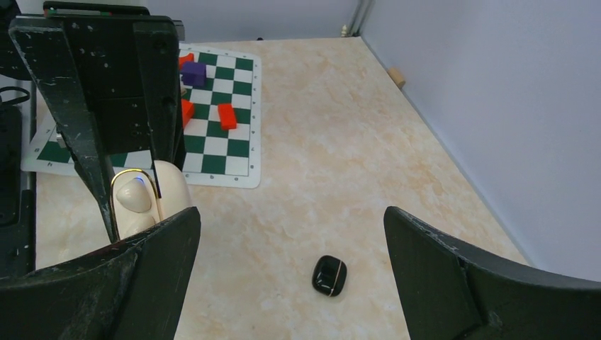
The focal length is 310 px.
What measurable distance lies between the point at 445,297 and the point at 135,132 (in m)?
0.212

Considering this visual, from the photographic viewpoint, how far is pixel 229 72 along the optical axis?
62.0 cm

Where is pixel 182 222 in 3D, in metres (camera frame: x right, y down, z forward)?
(-0.048, 0.020, 0.124)

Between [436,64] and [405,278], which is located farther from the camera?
[436,64]

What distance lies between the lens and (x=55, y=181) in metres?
0.422

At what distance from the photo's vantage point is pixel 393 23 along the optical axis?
0.748 meters

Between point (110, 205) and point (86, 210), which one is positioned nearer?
point (110, 205)

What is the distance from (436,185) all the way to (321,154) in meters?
0.232

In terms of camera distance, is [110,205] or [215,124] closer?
[110,205]

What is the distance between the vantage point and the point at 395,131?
0.643 metres

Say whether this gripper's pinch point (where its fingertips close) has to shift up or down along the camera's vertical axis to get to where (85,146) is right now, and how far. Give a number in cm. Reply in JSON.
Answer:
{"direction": "up", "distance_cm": 3.4}

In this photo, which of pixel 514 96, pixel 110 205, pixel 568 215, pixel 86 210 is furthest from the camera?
pixel 514 96

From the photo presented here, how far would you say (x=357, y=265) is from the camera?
18.04 inches

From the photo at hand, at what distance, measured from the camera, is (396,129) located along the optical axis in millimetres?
648

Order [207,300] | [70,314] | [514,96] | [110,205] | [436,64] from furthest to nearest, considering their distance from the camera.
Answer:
1. [436,64]
2. [514,96]
3. [207,300]
4. [110,205]
5. [70,314]

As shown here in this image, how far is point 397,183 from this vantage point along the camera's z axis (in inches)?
22.28

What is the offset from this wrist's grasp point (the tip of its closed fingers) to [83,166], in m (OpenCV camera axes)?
(-0.116, -0.023, 0.018)

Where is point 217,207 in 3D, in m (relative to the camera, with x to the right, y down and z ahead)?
(-0.125, 0.053, 0.457)

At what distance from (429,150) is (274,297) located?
0.433m

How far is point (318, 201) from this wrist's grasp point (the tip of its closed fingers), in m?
0.358

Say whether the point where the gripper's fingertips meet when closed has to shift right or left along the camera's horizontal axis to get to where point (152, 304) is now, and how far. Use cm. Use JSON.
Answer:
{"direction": "left", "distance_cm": 4.4}

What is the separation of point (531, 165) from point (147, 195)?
0.609 meters

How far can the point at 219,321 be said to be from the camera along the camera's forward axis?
0.375 meters

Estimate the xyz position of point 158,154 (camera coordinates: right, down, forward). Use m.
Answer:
(-0.085, -0.010, 0.183)

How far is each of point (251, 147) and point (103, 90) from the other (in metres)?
0.348

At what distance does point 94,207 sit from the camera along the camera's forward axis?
415mm

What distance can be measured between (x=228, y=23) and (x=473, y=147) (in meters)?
0.606
